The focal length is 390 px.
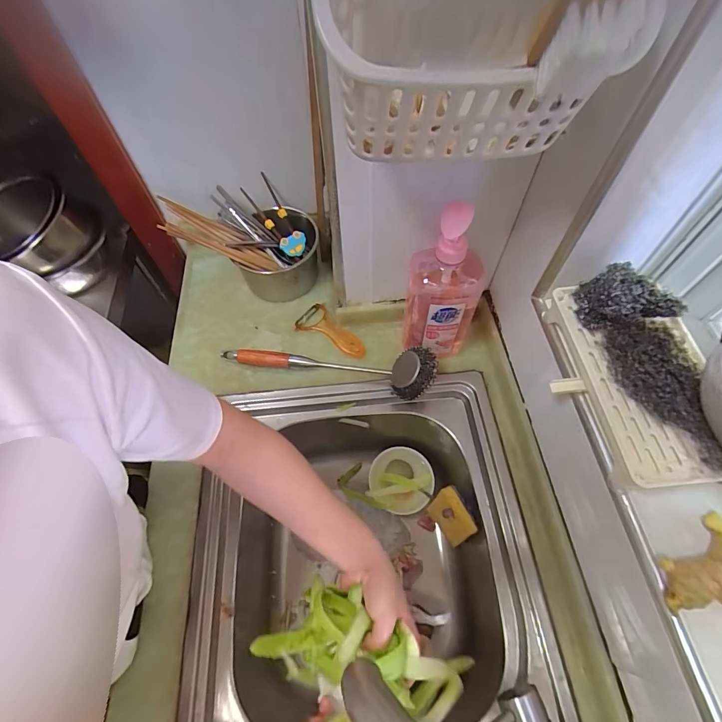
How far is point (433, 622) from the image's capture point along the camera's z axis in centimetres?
42.0

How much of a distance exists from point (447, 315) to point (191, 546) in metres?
0.461

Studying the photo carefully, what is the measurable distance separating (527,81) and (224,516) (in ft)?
1.846

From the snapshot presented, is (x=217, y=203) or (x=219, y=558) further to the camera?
(x=217, y=203)

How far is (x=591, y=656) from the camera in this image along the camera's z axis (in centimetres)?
42.0

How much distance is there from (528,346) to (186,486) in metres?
0.538

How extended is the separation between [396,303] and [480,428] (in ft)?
0.779

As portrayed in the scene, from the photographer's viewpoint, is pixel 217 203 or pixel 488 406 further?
pixel 217 203

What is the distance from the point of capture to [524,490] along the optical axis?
20.38 inches

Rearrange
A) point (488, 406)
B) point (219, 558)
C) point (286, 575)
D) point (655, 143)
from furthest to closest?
1. point (286, 575)
2. point (488, 406)
3. point (219, 558)
4. point (655, 143)

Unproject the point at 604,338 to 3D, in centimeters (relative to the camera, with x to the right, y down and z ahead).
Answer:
(25.0, -2.3, 39.7)

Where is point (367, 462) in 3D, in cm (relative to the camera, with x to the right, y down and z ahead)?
(1.3, 19.5, 74.5)

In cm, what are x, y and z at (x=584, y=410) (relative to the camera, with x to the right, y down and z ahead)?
(23.5, 5.2, 40.7)

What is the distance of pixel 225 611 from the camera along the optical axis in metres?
0.486

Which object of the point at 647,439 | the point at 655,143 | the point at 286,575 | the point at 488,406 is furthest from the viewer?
the point at 286,575

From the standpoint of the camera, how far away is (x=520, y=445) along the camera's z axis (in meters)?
0.528

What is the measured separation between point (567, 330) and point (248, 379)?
1.514 ft

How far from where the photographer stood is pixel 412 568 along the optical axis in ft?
2.212

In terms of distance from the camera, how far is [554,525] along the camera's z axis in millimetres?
481

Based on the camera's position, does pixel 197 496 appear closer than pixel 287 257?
Yes

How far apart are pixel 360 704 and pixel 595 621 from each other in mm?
378

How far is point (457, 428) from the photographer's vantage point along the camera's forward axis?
606 mm

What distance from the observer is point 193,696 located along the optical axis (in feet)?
1.448
